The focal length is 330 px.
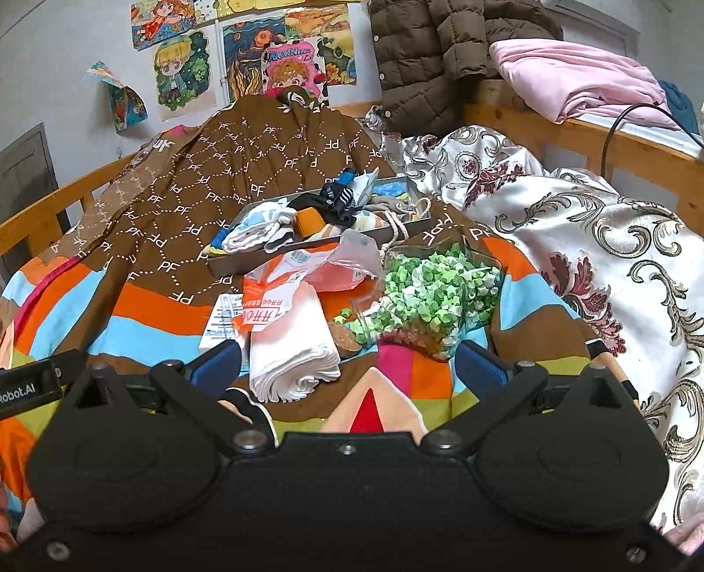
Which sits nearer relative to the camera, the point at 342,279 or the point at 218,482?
the point at 218,482

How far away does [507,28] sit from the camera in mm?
772

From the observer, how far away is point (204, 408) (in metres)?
0.067

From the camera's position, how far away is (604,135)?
0.418 m

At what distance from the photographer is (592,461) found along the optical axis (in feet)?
0.148

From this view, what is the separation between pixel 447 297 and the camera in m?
0.352

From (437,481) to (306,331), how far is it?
29.2cm

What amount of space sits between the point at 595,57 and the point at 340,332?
0.900 m

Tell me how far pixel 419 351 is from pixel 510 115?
708mm

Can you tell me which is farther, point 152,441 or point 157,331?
point 157,331

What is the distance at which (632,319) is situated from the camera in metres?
0.252

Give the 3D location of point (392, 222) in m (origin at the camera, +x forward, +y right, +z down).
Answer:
(0.503, 0.053, -0.100)

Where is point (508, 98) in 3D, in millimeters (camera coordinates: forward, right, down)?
(702, 397, -498)

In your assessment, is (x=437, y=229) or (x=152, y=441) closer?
(x=152, y=441)

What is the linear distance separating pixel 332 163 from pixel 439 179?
0.946ft

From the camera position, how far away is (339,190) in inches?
21.03

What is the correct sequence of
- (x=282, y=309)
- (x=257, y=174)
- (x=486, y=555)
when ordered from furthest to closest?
(x=257, y=174) → (x=282, y=309) → (x=486, y=555)

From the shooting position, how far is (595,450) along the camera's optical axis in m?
0.048

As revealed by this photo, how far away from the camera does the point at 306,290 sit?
391 mm

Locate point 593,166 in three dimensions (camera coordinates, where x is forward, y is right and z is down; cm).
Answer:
(46.8, 44.0, -22.5)

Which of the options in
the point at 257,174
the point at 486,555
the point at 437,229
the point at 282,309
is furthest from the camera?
the point at 257,174

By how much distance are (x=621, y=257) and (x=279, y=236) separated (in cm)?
49.8

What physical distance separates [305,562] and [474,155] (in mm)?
839
